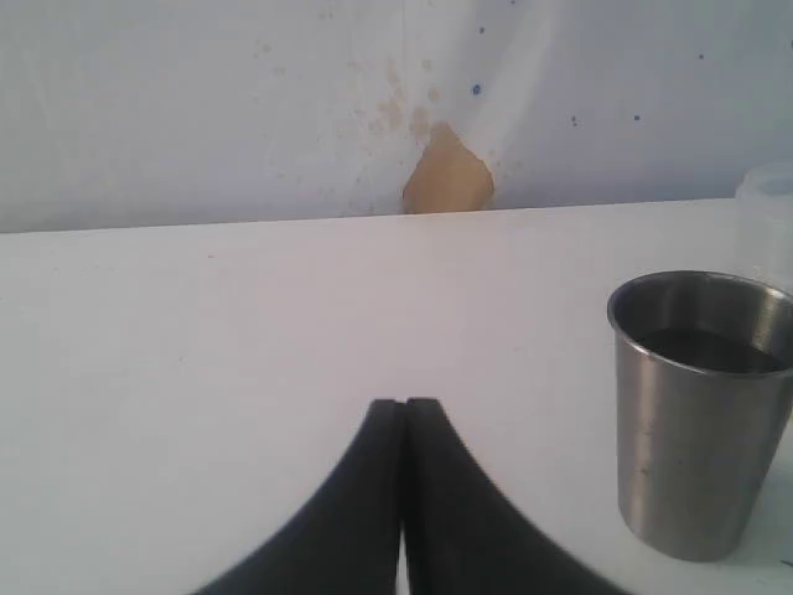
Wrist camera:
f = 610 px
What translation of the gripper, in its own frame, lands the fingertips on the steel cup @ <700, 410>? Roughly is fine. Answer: Right: 0.12 metres; down: 0.07 metres; forward: 0.12 metres.
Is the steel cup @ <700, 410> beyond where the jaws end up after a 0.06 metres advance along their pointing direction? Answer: Yes.
